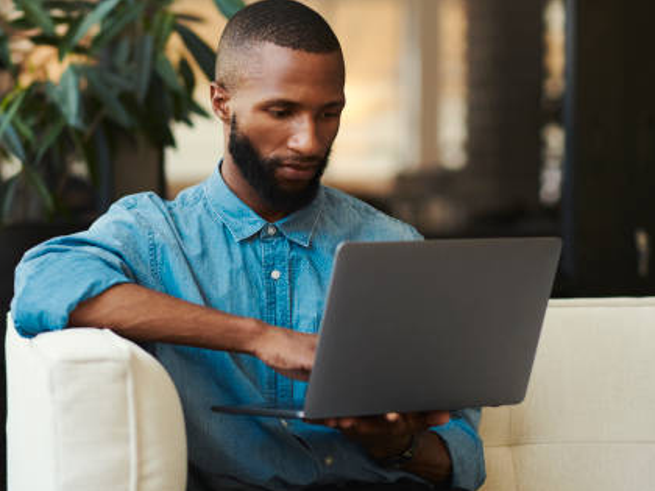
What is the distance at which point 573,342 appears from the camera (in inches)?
72.5

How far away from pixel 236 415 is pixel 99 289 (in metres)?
0.26

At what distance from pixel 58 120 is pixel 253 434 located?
4.05 ft

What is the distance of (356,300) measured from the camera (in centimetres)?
124

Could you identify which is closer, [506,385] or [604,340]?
[506,385]

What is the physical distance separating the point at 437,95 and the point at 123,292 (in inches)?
73.4

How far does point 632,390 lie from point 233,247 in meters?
0.72

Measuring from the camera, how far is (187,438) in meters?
1.51

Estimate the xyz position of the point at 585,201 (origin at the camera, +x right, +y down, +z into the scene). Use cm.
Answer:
(71, -12, 309)

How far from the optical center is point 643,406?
1.84m

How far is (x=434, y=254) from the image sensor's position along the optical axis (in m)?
1.26

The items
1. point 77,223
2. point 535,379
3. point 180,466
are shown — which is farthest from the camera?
point 77,223

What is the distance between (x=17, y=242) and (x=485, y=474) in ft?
4.07

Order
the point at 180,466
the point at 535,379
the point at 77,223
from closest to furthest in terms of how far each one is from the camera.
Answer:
the point at 180,466, the point at 535,379, the point at 77,223

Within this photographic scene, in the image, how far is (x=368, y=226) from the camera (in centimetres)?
171

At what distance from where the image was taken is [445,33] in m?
3.09

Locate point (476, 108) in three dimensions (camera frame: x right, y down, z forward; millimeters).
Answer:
(415, -382, 3141)

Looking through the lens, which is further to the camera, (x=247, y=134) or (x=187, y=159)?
(x=187, y=159)

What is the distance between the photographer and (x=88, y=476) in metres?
1.29

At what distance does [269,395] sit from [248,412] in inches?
8.5

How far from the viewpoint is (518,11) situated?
312 cm

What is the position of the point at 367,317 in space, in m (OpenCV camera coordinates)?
(0.04, 0.08, 1.26)
